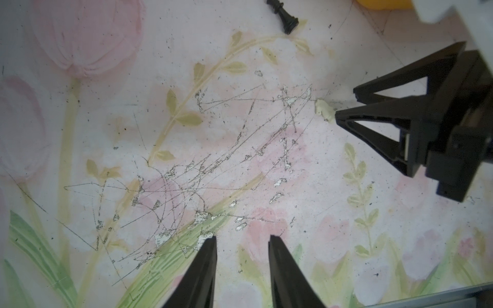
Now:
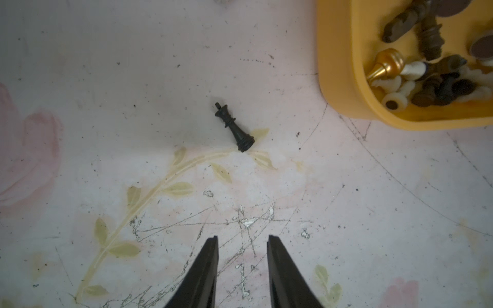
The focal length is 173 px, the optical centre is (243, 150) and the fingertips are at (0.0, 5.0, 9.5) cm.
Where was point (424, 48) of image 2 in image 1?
out of view
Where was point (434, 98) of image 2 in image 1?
out of view
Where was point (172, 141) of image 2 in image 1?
[231, 26]
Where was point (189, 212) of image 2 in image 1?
[242, 89]
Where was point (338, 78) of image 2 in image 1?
out of view
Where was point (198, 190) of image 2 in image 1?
[250, 70]
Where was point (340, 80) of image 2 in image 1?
out of view
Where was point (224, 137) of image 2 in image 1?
[272, 25]
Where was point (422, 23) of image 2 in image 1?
out of view
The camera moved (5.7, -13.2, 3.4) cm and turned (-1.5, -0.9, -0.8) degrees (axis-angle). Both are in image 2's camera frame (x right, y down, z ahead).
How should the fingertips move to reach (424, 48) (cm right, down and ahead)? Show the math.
Same point in image 1: out of view, so can't triangulate
Depth ≈ 16.6 cm
Right of the camera ≈ 17.5 cm
Down from the camera ≈ -9.2 cm
Offset = (right, down, depth) - fingertips = (17.5, -9.2, 16.6) - (0.0, 5.0, 9.5) = (17.5, -14.2, 7.1) cm
Between the fingers? no
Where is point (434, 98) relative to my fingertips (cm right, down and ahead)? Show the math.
Same point in image 1: out of view, so can't triangulate
Depth ≈ 16.5 cm
Right of the camera ≈ 18.3 cm
Down from the camera ≈ -4.6 cm
Offset = (right, down, depth) - fingertips = (18.3, -4.6, 16.5) - (0.0, 5.0, 9.5) = (18.3, -9.6, 7.0) cm
Between the fingers? no
